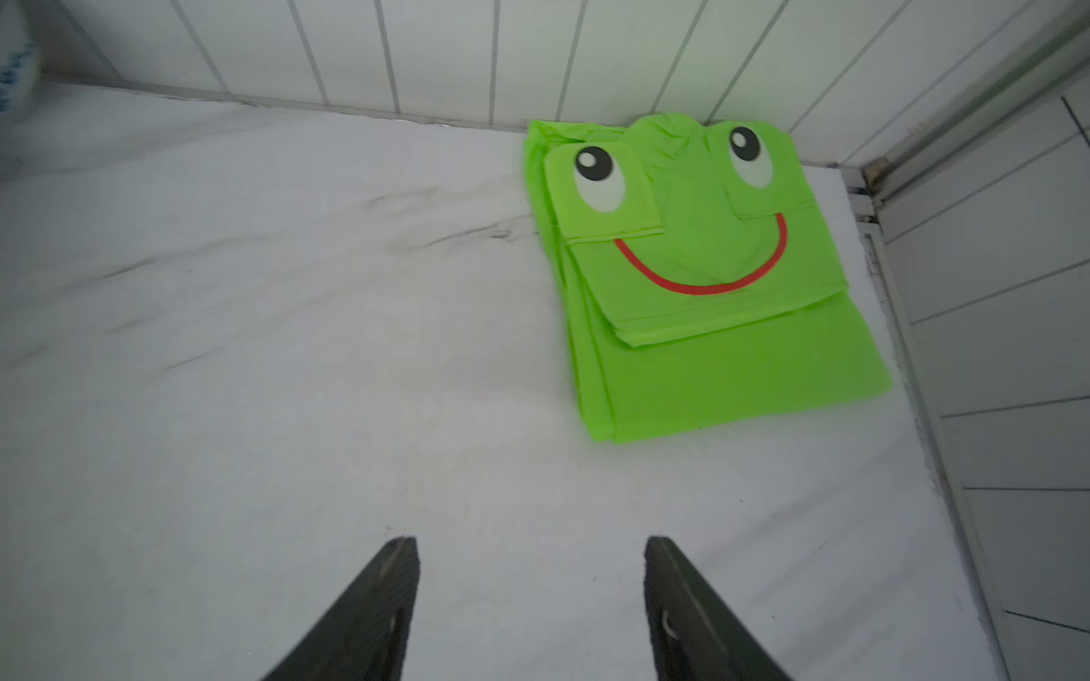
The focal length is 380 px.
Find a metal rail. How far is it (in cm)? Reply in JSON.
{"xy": [908, 330], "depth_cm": 34.5}
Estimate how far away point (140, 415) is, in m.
0.21
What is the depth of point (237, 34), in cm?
26.6
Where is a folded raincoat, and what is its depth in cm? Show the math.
Pixel: (701, 282)
Endpoints: (669, 114), (739, 419)
Apparent size = √((739 - 669)² + (419 - 114)²) = 313 px
Physical size ≈ 23.2 cm
Depth = focal length · physical size / apparent size = 380 · 23.2 / 313 = 28.2 cm
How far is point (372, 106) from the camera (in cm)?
31.7
